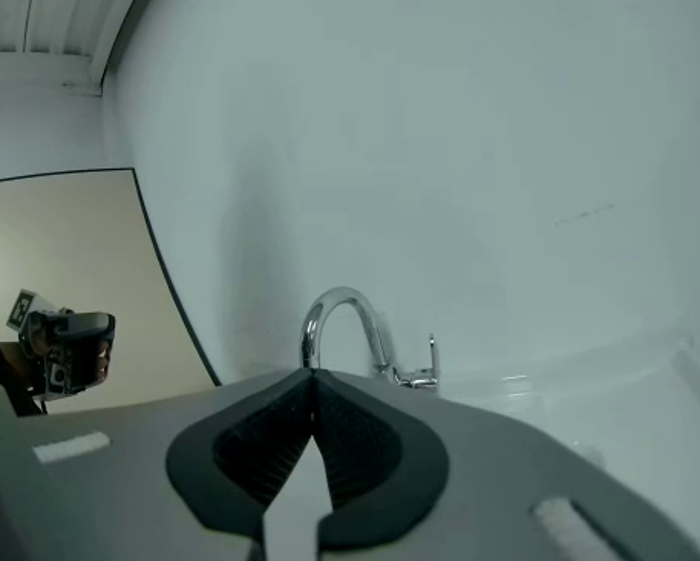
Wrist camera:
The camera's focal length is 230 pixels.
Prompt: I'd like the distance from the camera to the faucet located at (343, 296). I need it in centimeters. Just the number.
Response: 31.9

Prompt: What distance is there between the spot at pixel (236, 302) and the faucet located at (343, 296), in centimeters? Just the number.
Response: 43.6

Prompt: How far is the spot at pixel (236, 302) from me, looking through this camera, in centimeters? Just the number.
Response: 61.7

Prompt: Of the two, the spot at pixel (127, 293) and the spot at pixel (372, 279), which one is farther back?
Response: spot at pixel (127, 293)

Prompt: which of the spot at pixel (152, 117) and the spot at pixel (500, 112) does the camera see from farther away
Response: spot at pixel (152, 117)

